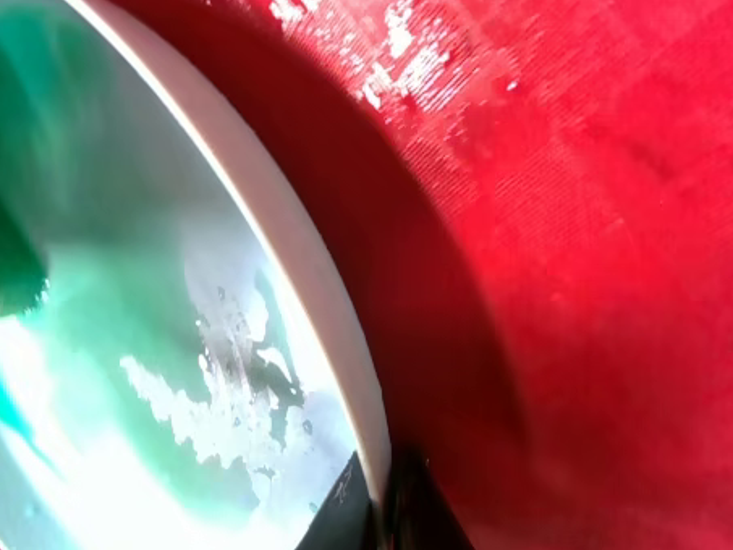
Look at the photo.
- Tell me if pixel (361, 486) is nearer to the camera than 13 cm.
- yep
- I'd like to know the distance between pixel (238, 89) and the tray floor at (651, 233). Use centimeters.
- approximately 6.9 cm
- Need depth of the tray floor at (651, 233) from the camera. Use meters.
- approximately 0.062 m
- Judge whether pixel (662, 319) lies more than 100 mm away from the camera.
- nope
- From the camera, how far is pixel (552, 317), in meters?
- approximately 0.072 m
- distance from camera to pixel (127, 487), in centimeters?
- approximately 15.6 cm
